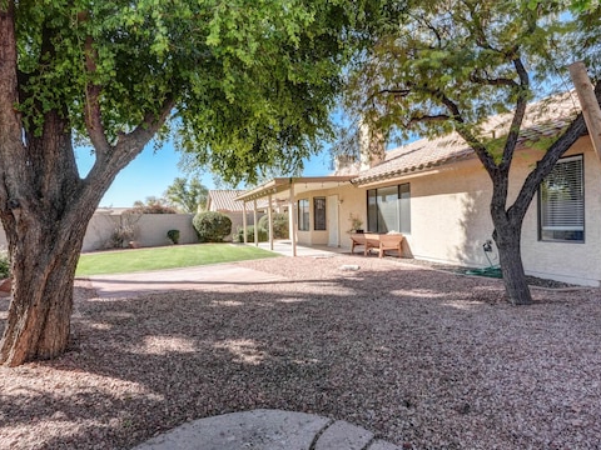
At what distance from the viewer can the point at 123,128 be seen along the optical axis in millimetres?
5766

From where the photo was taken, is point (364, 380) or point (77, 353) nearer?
point (364, 380)

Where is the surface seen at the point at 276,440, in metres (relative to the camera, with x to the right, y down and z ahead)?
(-0.17, 1.52, 2.66)

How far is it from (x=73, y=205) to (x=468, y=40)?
6242mm

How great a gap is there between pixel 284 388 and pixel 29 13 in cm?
492

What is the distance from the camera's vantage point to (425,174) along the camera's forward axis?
11575 mm

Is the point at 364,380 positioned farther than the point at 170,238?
No

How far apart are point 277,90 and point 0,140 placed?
132 inches

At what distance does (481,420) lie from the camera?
297 centimetres

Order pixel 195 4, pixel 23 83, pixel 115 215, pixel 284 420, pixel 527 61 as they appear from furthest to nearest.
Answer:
1. pixel 115 215
2. pixel 527 61
3. pixel 23 83
4. pixel 195 4
5. pixel 284 420

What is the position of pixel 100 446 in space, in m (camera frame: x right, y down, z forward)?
(-1.41, 1.57, 2.66)

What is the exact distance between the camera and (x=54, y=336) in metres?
4.31

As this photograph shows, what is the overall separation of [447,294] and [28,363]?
685 cm

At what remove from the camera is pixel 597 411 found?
308 cm

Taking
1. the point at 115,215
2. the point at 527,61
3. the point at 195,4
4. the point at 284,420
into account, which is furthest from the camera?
the point at 115,215

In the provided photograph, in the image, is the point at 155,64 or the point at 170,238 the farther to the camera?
the point at 170,238

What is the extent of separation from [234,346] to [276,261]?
8.82 m

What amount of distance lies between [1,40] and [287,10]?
2992mm

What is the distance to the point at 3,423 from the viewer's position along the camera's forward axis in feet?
9.75

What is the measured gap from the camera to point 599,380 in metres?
3.64

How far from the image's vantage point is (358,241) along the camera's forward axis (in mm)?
14979

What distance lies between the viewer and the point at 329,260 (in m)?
13.5

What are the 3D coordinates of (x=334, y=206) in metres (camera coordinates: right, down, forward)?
(1.70, -0.90, 18.91)
